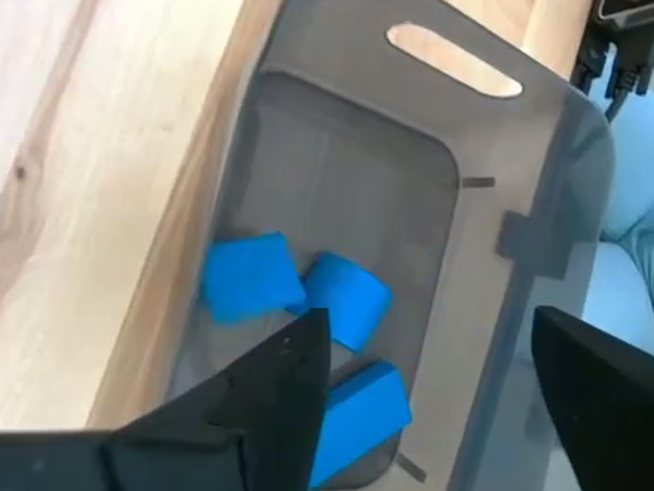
> How far is the grey bin at (x=529, y=229) from me, looking through this camera?
26.1 cm
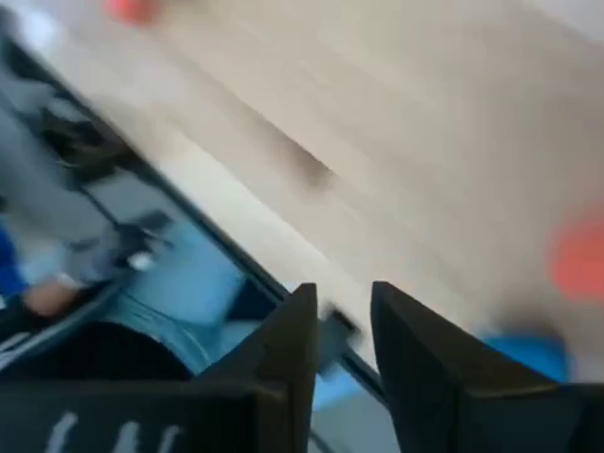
> How far is the point at (x=208, y=113) from me, looking through this camera?
24.2 cm
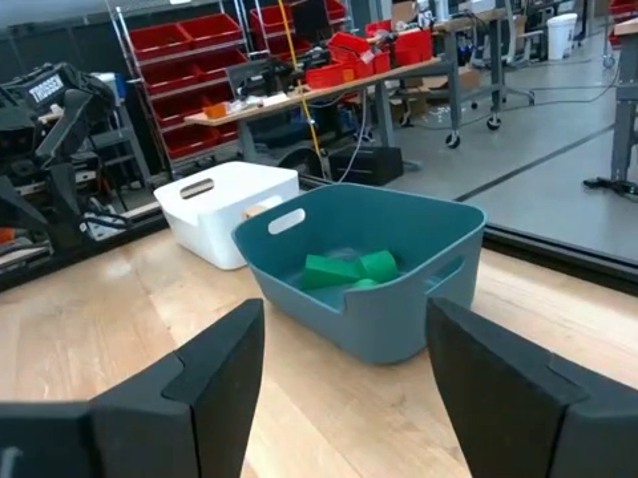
> How far is the point at (x=418, y=44) from me, looking through this camera?
302.3 cm
